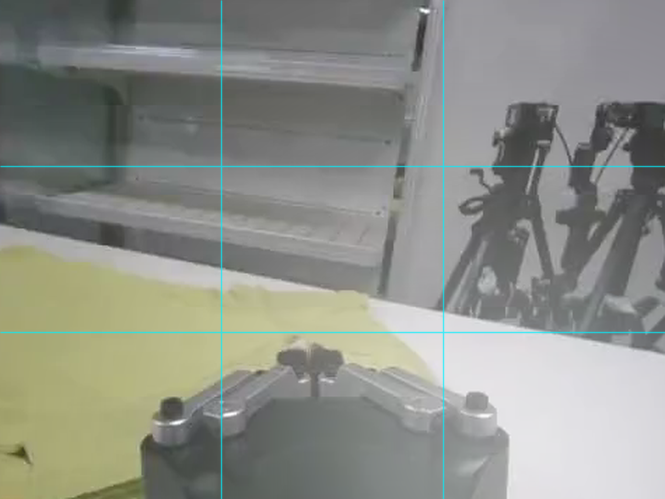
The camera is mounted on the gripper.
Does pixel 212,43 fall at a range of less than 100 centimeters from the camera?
no
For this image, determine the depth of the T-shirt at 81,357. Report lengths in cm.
34
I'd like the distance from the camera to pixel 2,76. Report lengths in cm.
102
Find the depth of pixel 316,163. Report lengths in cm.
135
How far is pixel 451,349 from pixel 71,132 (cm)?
127
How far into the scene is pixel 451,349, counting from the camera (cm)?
43
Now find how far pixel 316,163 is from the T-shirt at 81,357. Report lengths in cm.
107
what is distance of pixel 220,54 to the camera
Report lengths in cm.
136
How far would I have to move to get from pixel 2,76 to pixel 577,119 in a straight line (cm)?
150
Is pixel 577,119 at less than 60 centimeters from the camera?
no
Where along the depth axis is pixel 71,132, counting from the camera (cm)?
127
